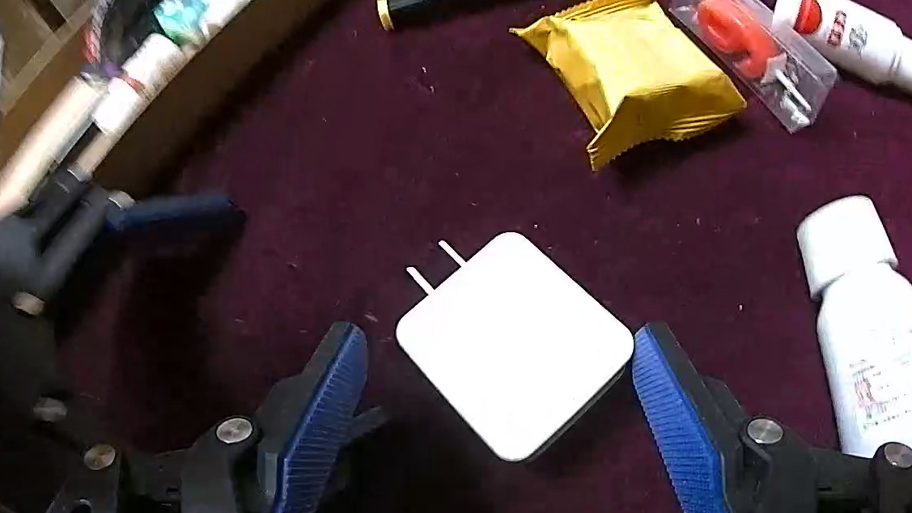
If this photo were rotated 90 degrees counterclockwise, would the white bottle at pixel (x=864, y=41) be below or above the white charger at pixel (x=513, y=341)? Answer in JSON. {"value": "above"}
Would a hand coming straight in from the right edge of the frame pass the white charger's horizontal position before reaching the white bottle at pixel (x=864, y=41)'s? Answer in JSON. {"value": "no"}
